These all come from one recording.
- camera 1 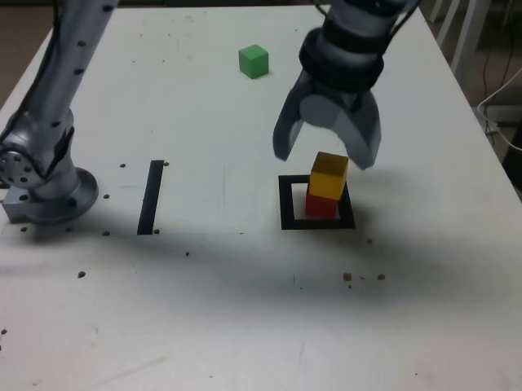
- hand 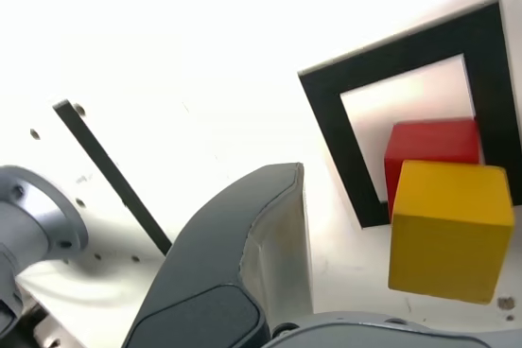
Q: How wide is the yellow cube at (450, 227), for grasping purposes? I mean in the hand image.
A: Around 4.1cm.
